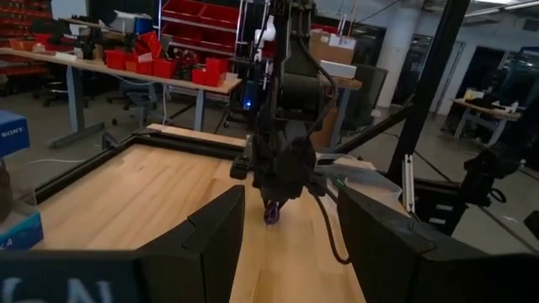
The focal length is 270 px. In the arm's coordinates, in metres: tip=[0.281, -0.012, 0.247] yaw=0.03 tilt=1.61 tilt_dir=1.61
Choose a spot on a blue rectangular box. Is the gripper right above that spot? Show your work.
Blue rectangular box: at (13, 124)
Spot straight below the gripper: below the image
Gap right in the image ≈ -0.301 m
Gap up in the image ≈ 0.206 m
Image right, in the arm's axes = (cos(yaw), sin(yaw)) = (cos(0.03), sin(0.03)) = (1.000, 0.030)
Image up, in the arm's axes = (-sin(yaw), cos(yaw)) = (-0.030, 1.000)
Move = gap right · image right + gap up · image up = -0.301 · (1.000, 0.030) + 0.206 · (-0.030, 1.000) = (-0.307, 0.197) m
New position = tip + move = (0.281, -0.012) + (-0.307, 0.197) = (-0.026, 0.185) m
Length of the move = √((-0.307)² + 0.197²) = 0.365 m
Lined up (within 0.02 m)? 0.365 ≥ 0.02, so no
